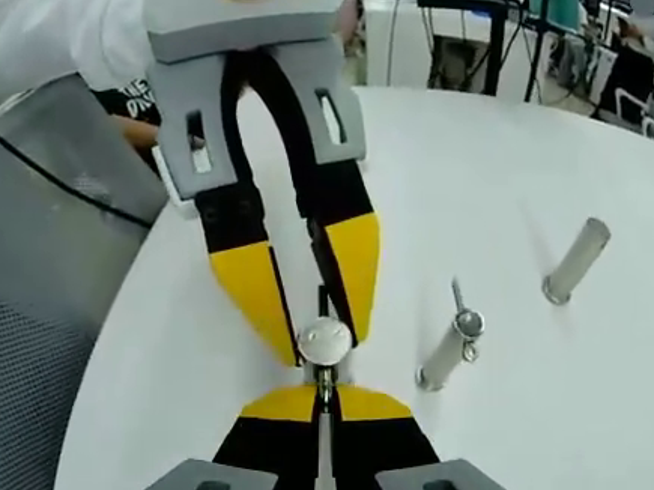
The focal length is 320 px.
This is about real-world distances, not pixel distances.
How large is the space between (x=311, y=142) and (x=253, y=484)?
110mm

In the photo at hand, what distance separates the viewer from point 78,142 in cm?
19.8

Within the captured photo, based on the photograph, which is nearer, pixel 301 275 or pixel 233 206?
pixel 233 206

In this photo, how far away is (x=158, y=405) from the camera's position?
147 mm

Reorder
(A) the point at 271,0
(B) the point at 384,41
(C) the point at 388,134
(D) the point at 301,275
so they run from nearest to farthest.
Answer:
(A) the point at 271,0 → (D) the point at 301,275 → (C) the point at 388,134 → (B) the point at 384,41

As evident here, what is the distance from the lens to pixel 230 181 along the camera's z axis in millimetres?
106

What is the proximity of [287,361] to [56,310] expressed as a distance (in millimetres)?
200

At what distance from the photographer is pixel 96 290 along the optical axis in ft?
0.692

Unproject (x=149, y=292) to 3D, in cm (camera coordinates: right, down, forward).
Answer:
(-12.7, 3.4, 20.3)

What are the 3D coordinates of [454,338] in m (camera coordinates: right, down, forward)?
(0.051, 0.037, 0.115)

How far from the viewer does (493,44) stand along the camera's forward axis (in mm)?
549

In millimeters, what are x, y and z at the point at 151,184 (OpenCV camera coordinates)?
(-168, -59, 269)

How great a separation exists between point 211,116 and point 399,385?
0.156 metres

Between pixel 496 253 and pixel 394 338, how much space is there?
0.354 feet

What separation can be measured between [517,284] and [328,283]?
153 millimetres

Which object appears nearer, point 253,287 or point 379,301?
point 253,287

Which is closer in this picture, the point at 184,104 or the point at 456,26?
the point at 184,104

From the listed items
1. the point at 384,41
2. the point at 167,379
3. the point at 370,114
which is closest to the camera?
the point at 167,379

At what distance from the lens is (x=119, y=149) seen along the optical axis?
236 millimetres

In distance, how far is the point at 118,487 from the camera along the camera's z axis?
108 millimetres

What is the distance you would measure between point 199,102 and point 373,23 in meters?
1.846

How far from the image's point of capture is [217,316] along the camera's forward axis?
0.190 metres

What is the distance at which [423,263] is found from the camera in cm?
21.2
